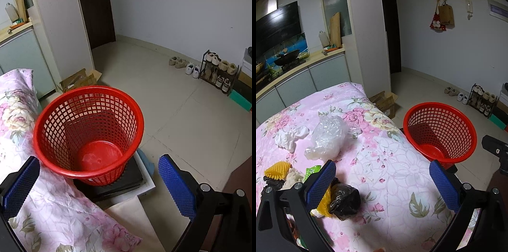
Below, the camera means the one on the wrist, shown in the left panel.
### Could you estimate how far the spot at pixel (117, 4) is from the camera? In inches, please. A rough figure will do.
65 in

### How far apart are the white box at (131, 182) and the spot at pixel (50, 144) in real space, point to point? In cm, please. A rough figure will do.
22 cm

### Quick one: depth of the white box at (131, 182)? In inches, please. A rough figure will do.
14 in

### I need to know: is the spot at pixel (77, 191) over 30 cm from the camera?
Nope

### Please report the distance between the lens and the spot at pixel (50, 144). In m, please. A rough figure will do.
0.28 m

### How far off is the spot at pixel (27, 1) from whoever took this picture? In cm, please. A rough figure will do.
59 cm

